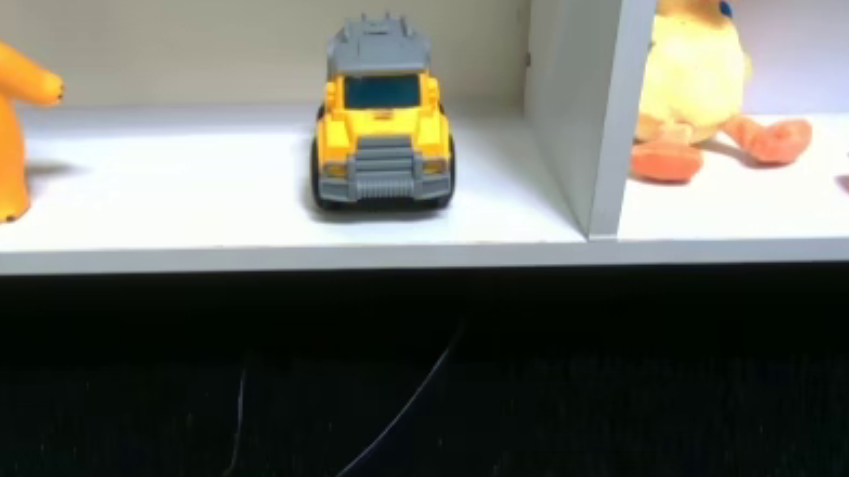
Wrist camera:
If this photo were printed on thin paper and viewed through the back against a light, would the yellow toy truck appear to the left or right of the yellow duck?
right

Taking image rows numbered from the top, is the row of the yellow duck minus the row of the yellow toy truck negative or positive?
negative

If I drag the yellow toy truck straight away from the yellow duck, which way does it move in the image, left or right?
left

